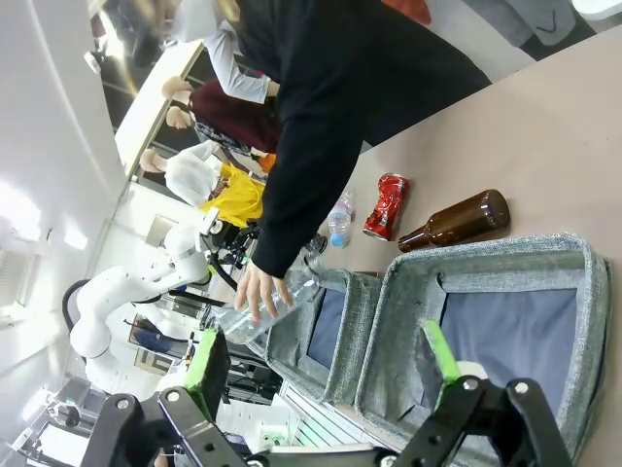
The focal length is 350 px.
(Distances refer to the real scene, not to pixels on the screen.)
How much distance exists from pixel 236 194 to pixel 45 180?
1885mm

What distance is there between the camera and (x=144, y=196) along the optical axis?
18.843 ft

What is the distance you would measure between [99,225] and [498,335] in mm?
5576

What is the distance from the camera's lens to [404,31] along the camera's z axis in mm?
597

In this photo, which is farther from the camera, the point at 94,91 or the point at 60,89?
the point at 94,91

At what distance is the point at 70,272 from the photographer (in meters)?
3.868

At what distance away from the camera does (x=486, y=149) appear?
485 mm

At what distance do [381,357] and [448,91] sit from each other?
56.0 cm

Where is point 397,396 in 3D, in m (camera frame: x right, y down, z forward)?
(0.119, 0.214, 0.441)

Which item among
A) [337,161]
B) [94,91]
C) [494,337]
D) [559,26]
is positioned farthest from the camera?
[94,91]

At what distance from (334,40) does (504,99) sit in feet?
0.944

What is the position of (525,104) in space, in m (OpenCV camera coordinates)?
(0.318, -0.202, 0.428)

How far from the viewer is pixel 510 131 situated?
0.445 m

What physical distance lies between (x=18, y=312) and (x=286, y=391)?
10.070 feet

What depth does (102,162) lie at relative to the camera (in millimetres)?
3989

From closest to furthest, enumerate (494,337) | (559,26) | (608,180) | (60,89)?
(608,180)
(494,337)
(559,26)
(60,89)

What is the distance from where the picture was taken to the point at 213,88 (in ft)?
6.696

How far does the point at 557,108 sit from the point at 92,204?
4.990m

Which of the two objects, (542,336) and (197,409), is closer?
(197,409)

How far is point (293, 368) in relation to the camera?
2.351 feet

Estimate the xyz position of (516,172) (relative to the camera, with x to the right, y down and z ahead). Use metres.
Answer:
(0.279, -0.092, 0.417)

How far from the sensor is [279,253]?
57.9 centimetres

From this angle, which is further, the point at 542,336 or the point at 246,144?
the point at 246,144
